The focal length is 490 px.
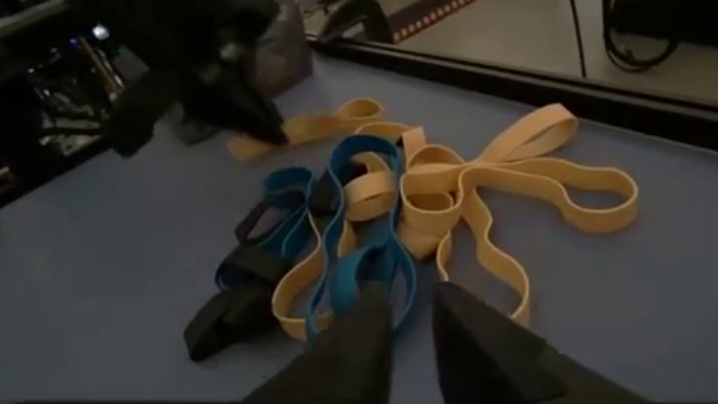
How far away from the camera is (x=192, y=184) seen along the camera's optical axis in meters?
0.46

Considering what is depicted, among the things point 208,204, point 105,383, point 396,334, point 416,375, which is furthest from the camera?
point 208,204

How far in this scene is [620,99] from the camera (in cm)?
30.8

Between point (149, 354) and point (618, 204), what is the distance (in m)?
0.28

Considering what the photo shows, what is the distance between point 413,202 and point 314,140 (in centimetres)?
17.4

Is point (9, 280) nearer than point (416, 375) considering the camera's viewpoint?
No

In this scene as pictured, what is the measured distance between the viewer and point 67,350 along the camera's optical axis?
0.32 m

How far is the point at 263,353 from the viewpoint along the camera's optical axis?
10.22 inches

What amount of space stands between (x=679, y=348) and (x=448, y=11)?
11.477ft

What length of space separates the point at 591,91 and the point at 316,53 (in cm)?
39.4

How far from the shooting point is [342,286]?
0.25 metres

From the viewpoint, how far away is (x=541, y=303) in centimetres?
22.6

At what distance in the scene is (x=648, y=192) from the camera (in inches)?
10.25

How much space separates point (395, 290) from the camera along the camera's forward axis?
0.26 metres

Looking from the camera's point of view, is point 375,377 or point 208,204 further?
point 208,204

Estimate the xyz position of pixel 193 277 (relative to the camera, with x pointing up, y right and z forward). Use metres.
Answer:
(-0.052, -0.113, 0.338)

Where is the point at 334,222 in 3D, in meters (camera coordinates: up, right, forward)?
(-0.012, -0.013, 0.280)

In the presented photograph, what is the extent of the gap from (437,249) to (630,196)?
0.342 feet

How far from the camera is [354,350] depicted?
71 millimetres

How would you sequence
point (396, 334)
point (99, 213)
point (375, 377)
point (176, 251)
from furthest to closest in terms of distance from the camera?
point (99, 213)
point (176, 251)
point (396, 334)
point (375, 377)

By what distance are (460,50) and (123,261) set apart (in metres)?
2.66

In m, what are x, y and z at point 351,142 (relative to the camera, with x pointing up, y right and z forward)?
(0.039, -0.005, 0.323)

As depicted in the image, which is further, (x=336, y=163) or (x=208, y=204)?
(x=208, y=204)
